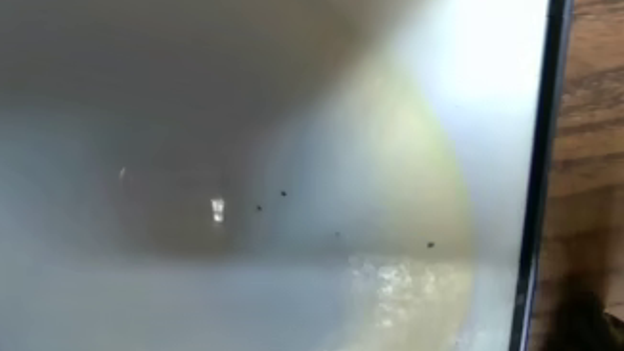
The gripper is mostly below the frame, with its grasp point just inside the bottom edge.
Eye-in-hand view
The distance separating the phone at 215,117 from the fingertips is 43 millimetres.
